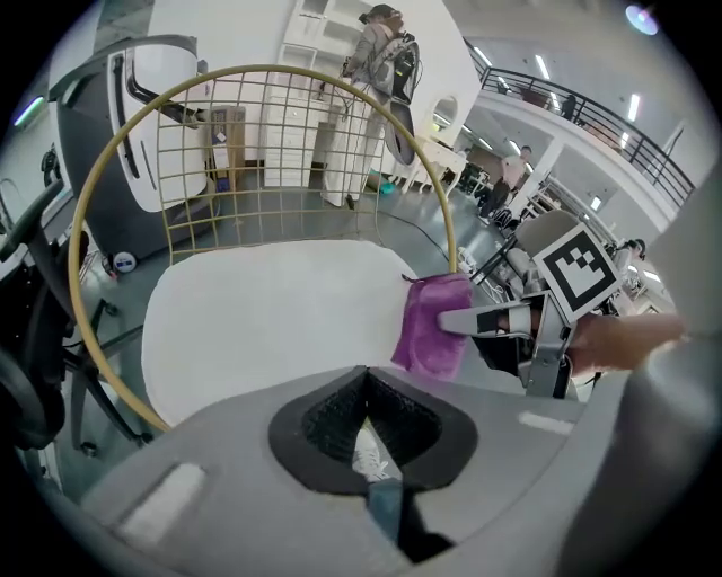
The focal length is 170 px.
1. What's the depth to pixel column 428, row 192? Report lengths in cm. No need to be exact. Return JSON.
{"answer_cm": 250}
2. Given pixel column 469, row 232 and pixel column 482, row 201, return the one closer to the camera. Return JSON.
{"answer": "pixel column 469, row 232"}
3. At what distance from the camera does pixel column 486, row 250 appear? Report lengths in cm. No need to be exact. Return JSON.
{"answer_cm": 185}
4. Can you tell how far pixel column 469, row 209 is from the camera? Report lengths in cm. No need to be exact. Return JSON.
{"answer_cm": 291}
5. Figure out whether pixel column 473, row 204 or pixel column 310, row 348 is nearer the camera. Return JSON.
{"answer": "pixel column 310, row 348"}
6. Between pixel column 428, row 192 and pixel column 473, row 204, how far is it? Report lengths in cm. No need to be exact. Return JSON.
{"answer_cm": 179}
7. Any idea how far pixel column 482, row 201 is from pixel column 486, row 250? Report lengths in cm. No need to be exact. Return JSON.
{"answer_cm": 273}
